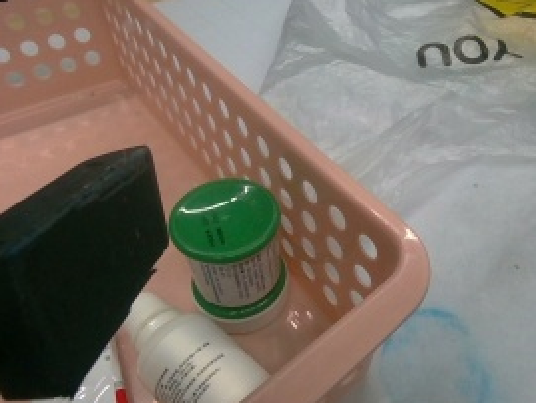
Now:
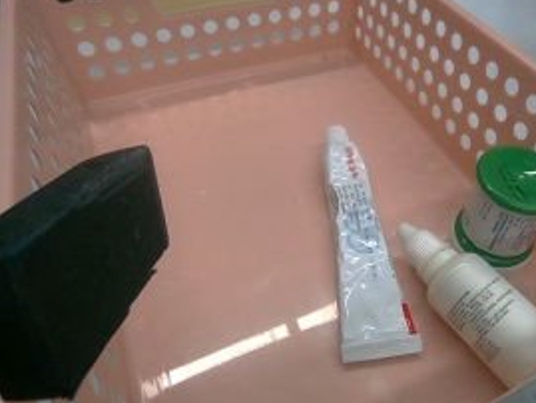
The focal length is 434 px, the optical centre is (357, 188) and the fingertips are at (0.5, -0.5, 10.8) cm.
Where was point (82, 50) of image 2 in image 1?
out of view
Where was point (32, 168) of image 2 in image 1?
out of view
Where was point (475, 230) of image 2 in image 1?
[200, 283]
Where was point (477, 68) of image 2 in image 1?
[199, 92]
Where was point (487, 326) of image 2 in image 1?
out of view
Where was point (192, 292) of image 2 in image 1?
out of view
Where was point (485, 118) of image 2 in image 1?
[222, 146]
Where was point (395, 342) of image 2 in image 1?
out of view
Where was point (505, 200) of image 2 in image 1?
[195, 254]
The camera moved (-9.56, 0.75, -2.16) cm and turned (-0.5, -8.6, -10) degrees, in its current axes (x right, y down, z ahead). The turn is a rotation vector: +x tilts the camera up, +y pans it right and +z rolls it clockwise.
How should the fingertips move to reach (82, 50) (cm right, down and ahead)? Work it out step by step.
In image 1: out of view, so can't triangulate
Estimated depth ≈ 25.9 cm
Right of the camera ≈ -16.6 cm
Down from the camera ≈ -8.3 cm
From the fingertips = (right, down, depth) - fingertips = (-16.6, -8.3, 25.9) - (0.5, -0.5, 10.8) = (-17.1, -7.8, 15.1) cm
Between the fingers? no
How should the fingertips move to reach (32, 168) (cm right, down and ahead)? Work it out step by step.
In image 1: out of view, so can't triangulate
Estimated depth ≈ 14.5 cm
Right of the camera = (x - centre x) × depth / focal length = (32 - 357) × 14.5 / 434 = -10.9 cm
Down from the camera = (y - centre y) × depth / focal length = (168 - 188) × 14.5 / 434 = -0.7 cm
From the fingertips = (right, down, depth) - fingertips = (-10.9, -0.7, 14.5) - (0.5, -0.5, 10.8) = (-11.4, -0.2, 3.7) cm
Between the fingers? no
